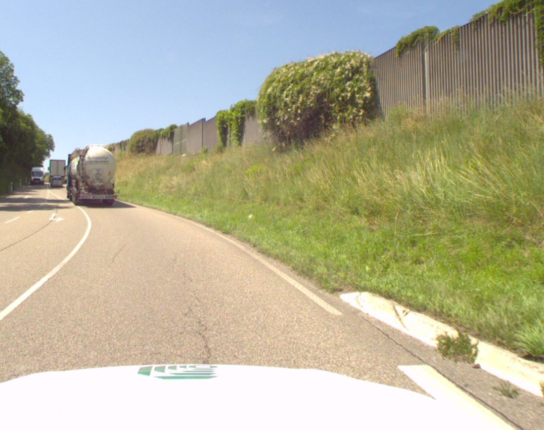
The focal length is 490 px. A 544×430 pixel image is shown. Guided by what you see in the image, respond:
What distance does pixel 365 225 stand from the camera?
38.3 ft

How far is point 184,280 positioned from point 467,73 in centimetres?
1281

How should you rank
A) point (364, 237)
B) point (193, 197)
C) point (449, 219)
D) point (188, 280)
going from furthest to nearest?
point (193, 197)
point (364, 237)
point (449, 219)
point (188, 280)

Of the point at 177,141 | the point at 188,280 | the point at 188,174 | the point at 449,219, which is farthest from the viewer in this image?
the point at 177,141

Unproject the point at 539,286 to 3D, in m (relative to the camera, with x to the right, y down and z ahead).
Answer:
(2.71, 0.72, 5.96)

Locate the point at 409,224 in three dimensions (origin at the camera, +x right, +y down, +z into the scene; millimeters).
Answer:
(2508, 155, 10285)

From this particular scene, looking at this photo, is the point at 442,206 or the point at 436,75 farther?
the point at 436,75

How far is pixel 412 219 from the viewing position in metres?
10.5

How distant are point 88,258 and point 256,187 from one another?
11674 mm

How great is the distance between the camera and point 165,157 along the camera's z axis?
48520mm

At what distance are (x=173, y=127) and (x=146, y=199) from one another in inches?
860

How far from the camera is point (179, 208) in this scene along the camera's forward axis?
2485 cm

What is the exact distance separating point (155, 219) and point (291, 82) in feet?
29.5

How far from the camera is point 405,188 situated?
1097cm

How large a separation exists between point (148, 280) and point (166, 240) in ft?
16.9

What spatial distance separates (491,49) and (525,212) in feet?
28.4

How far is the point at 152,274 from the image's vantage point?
7.67 metres

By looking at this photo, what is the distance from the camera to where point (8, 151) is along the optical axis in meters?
63.1

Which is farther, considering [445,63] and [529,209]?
[445,63]

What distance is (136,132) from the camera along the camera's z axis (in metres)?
67.3

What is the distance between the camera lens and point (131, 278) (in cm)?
727

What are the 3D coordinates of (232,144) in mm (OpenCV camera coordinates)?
(-2924, -4779, 33529)

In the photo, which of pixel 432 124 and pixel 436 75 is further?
pixel 436 75
